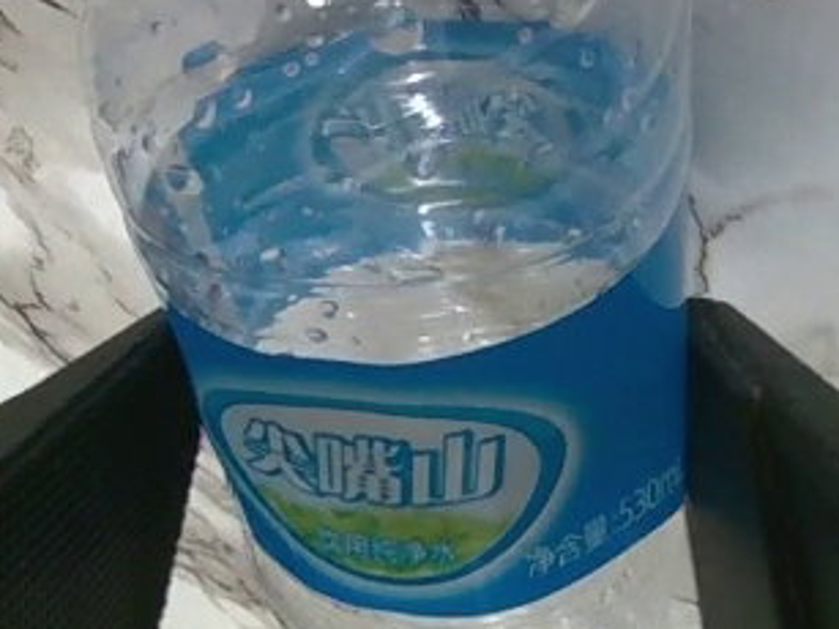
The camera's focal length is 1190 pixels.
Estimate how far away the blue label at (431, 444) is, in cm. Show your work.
True size ≈ 4.9 cm
Edges: (232, 481), (684, 399)
Size in pixels = √((684 − 232)² + (481 − 399)²) = 459 px
Distance = focal length × true size ÷ size in pixels = 1190 × 4.9 ÷ 459 = 12.7 cm
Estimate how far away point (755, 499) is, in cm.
10.3
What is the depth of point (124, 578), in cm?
11.0
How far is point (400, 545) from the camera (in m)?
0.12
